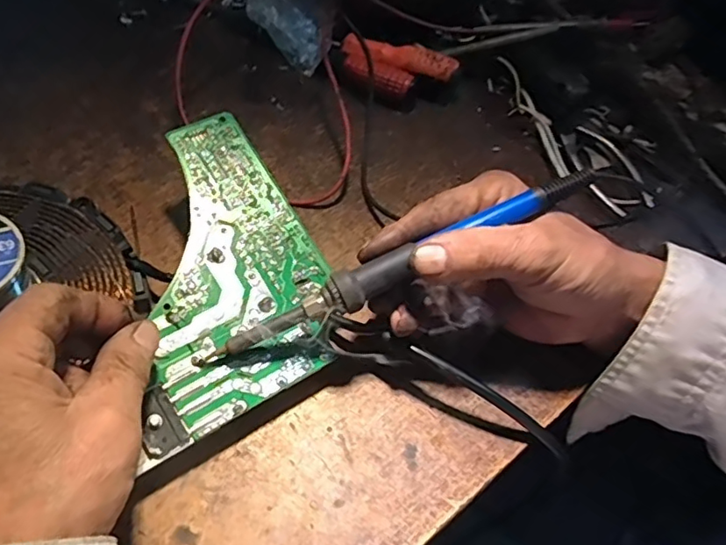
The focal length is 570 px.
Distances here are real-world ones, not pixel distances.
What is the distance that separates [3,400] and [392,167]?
304 mm

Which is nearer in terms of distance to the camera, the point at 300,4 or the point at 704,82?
the point at 300,4

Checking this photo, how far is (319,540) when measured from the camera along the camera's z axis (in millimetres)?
273

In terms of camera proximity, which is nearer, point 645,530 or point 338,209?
point 338,209

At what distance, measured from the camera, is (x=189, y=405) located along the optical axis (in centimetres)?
27.4

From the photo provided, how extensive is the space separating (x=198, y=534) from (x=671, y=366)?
26.0 cm

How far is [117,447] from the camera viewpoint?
20.4cm

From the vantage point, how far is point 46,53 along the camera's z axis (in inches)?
16.97

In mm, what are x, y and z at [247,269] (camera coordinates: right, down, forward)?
(-64, -1, 313)

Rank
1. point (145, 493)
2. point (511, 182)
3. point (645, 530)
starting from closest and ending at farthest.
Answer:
1. point (145, 493)
2. point (511, 182)
3. point (645, 530)

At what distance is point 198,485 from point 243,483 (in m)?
0.022

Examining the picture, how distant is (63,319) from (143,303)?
0.089m

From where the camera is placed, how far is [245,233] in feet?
1.051

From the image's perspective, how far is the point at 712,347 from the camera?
315 millimetres

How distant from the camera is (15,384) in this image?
7.51 inches

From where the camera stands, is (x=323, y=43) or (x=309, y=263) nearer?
(x=309, y=263)

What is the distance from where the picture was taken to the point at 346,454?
29.9cm

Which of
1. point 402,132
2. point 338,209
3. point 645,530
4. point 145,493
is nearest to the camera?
point 145,493

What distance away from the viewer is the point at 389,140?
44.0cm

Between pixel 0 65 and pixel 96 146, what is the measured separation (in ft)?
0.369

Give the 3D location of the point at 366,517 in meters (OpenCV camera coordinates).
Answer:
(0.002, 0.123, 0.283)

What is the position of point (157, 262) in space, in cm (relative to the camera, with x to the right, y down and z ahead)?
(-12.7, -0.6, 34.4)

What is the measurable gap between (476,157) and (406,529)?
276 mm
